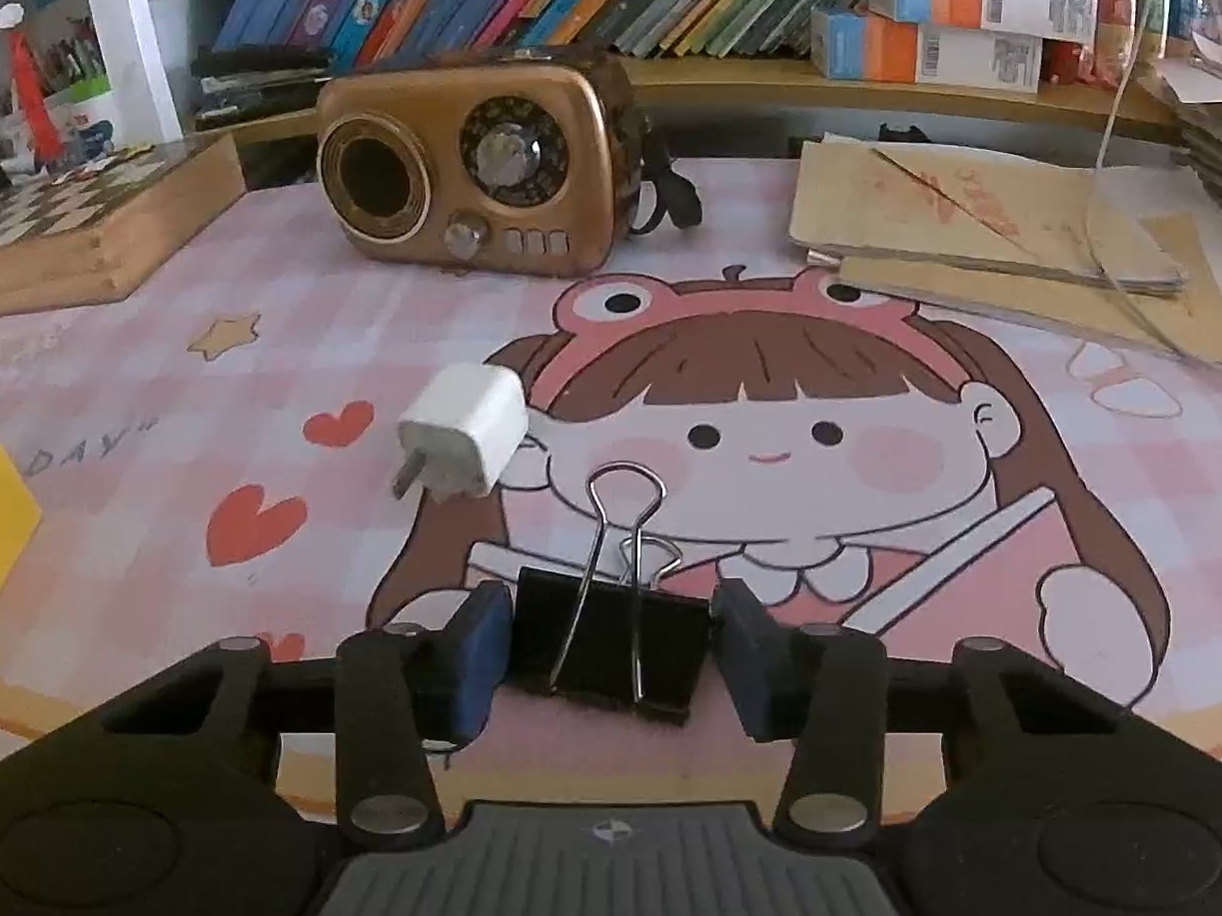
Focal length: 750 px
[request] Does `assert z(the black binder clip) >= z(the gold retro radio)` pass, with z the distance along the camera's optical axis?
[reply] No.
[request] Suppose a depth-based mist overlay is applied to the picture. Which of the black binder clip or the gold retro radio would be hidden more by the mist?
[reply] The gold retro radio.
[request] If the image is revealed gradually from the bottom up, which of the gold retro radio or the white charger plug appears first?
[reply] The white charger plug.
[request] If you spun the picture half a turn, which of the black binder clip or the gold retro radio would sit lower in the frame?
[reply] The gold retro radio.
